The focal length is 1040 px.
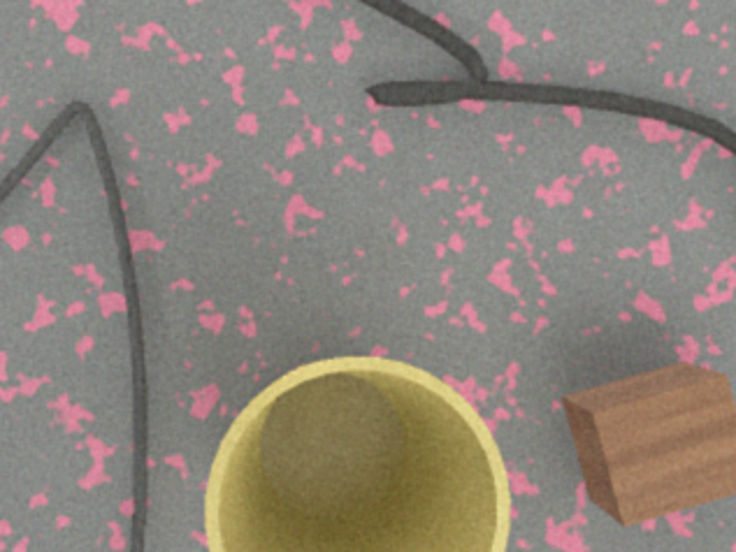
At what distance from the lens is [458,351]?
322 millimetres

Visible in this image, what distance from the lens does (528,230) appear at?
32.3cm

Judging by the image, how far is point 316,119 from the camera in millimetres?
314

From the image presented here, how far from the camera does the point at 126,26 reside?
0.306 m

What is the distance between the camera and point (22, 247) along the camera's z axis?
305mm

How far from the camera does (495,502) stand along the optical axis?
247 mm
